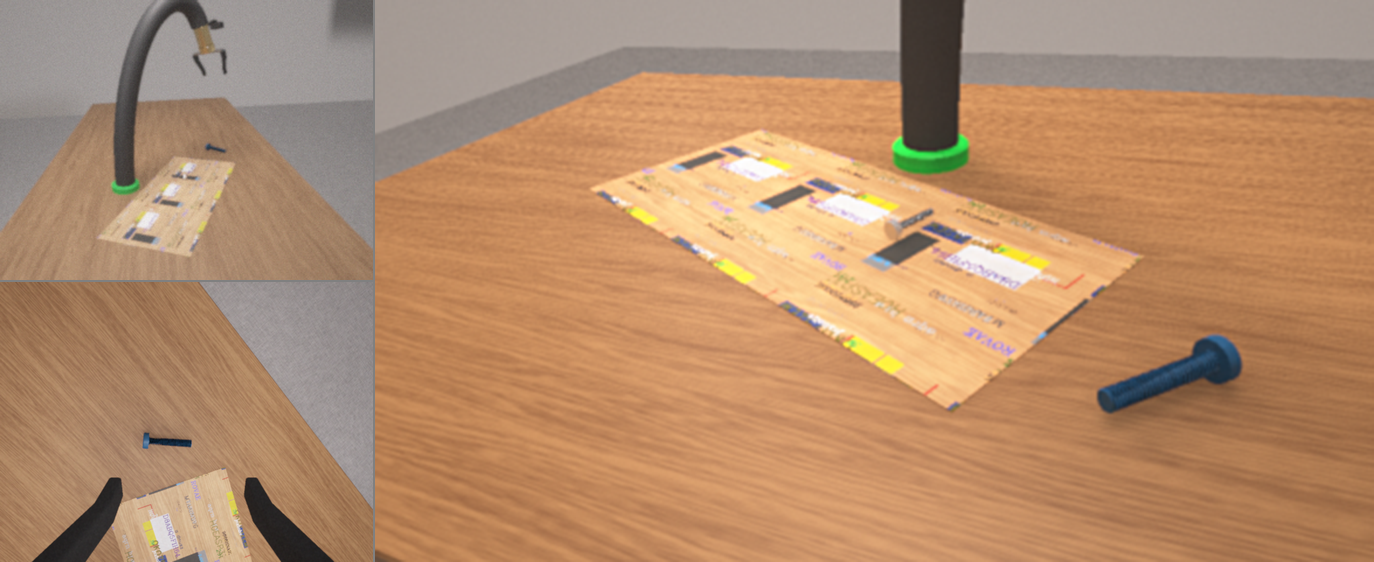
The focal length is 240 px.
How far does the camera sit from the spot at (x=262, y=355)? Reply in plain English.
It's roughly 1458mm from the lens.
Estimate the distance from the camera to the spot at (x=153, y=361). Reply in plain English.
It's 470mm away.
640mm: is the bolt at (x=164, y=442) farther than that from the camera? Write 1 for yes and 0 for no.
0
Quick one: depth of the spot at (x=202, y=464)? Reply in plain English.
499mm.
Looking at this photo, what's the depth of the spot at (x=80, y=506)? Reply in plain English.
About 467mm.
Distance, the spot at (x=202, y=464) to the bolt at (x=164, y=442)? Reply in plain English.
Around 95mm.
